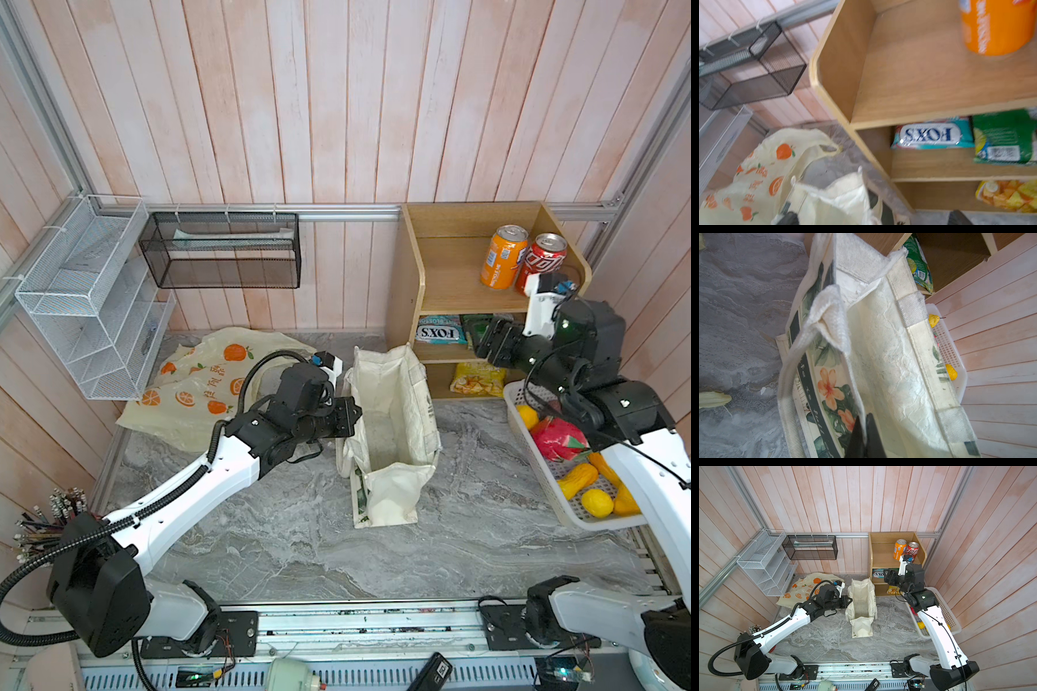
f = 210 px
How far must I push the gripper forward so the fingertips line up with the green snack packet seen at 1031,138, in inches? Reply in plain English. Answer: Around 6.3 in to go.
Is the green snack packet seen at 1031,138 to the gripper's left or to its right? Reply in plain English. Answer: Confirmed: right.
